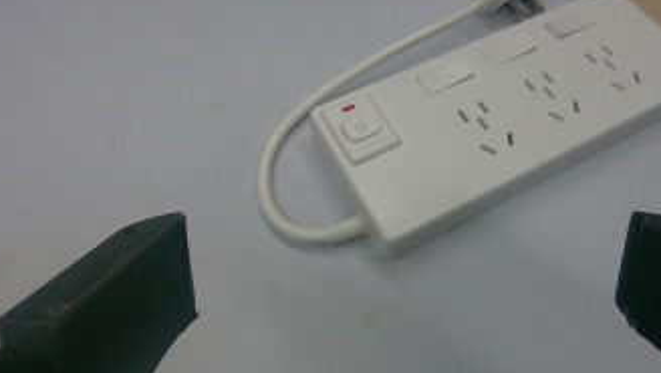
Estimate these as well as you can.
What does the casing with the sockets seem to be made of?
White plastic
What is the distance between the camera and pixel (629, 158)?
23.6 cm.
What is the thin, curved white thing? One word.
Cable
depth of the power strip at pixel (510, 113)
22.4 cm.
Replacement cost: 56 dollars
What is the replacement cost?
The replacement cost is 56 dollars.
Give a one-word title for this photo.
Electricity
